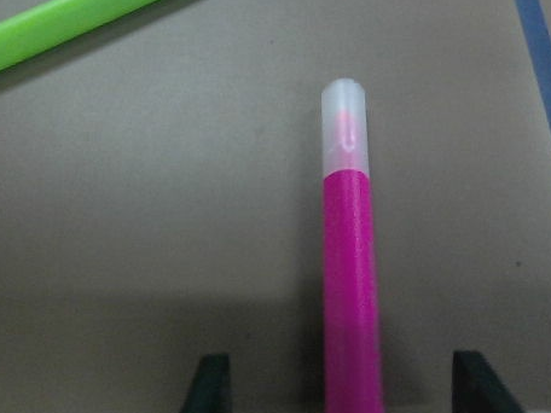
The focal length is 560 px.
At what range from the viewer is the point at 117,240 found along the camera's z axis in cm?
18.5

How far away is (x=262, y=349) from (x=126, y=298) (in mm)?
45

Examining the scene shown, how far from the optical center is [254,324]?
0.567 feet

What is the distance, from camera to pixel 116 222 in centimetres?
18.7

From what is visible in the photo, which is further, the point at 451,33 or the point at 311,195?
the point at 451,33

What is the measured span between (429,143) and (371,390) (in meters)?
0.088

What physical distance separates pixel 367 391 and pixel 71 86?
149mm

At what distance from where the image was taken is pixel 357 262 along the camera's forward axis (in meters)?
0.167

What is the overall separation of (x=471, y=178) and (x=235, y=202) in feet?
0.266

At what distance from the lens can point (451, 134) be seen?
0.644 ft

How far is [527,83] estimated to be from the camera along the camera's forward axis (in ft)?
0.668

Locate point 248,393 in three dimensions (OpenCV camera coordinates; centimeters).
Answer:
(-0.8, 5.4, 16.5)

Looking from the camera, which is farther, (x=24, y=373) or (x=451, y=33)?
(x=451, y=33)

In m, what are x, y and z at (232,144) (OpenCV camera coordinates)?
(-0.015, -0.022, 0.198)

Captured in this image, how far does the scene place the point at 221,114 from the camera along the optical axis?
0.203 metres

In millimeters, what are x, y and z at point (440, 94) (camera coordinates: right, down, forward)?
(61, -41, 203)

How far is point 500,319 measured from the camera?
17.0cm

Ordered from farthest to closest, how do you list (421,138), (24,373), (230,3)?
(230,3)
(421,138)
(24,373)

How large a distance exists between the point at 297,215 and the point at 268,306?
31 mm

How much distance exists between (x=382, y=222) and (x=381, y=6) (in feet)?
0.307

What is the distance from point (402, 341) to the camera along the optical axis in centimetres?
16.9

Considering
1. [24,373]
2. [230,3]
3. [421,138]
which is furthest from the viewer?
[230,3]

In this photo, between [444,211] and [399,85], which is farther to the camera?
[399,85]
